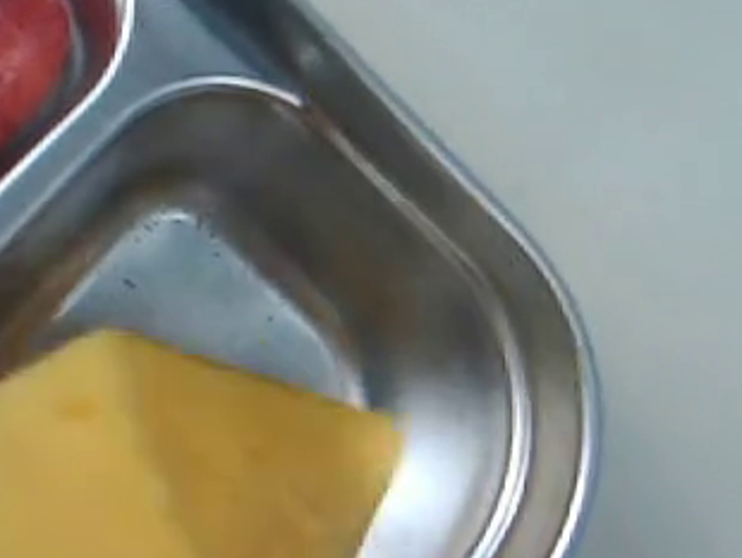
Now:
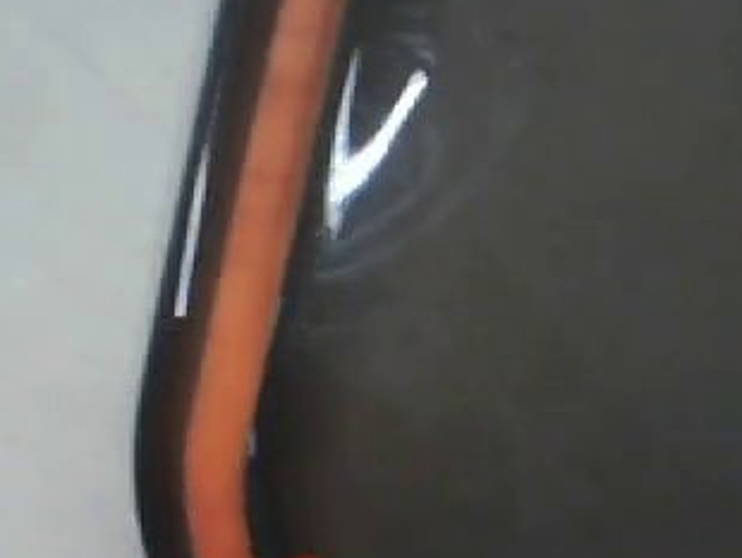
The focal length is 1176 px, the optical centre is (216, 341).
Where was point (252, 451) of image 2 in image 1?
out of view
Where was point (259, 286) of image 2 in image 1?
out of view
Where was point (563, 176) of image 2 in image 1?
out of view
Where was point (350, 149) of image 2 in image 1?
out of view
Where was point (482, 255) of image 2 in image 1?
out of view
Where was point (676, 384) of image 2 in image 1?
out of view
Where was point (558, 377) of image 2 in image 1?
out of view
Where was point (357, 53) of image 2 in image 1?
out of view
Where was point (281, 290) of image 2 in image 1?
out of view
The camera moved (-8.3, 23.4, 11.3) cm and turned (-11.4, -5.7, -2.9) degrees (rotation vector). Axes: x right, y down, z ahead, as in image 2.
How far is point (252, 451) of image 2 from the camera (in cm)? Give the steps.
Match in image 1: out of view, so can't triangulate
Depth ≈ 13.0 cm
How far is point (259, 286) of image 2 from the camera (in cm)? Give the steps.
Match in image 1: out of view, so can't triangulate
Depth ≈ 12.7 cm
